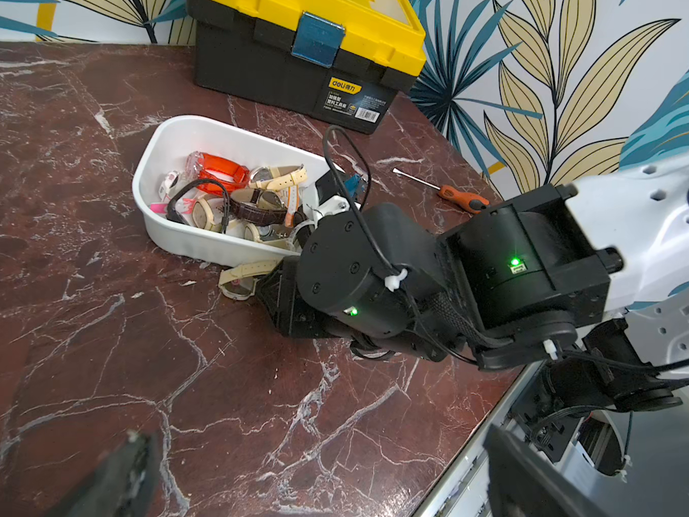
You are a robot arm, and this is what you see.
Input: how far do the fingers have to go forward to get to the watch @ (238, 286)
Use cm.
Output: 26.5 cm
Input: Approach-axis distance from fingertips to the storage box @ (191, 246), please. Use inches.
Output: 9.9 in
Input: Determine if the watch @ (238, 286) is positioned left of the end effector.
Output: Yes
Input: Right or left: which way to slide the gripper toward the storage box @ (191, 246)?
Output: Left
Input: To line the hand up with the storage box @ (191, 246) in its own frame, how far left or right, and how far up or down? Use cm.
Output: Left by 13.1 cm, down by 6.5 cm
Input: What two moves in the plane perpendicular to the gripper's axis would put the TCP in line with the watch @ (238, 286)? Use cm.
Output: Left by 9.2 cm, down by 11.9 cm
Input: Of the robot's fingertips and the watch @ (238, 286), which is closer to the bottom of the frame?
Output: The robot's fingertips
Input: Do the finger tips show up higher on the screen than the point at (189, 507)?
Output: Yes
